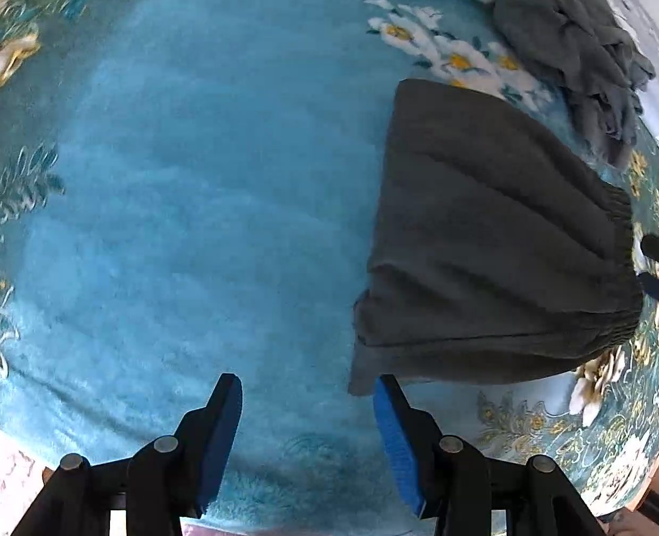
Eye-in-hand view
Depth of pixel (209, 96) from the viewer, in centimeters? Tell me briefly. Answer: 20.9 cm from the camera.
Say how far pixel (161, 399) is from pixel (326, 397). Answer in centimeters. Tell me briefly. Answer: Best guess: 12.1 cm.
In this photo, does pixel (161, 399) lie less than 40 cm from the point the shot was taken from? (Y/N) Answer: Y
Along the viewing direction, how far away is pixel (501, 141), in centimeters? Tell me briefly. Answer: I'd say 22.1 cm.
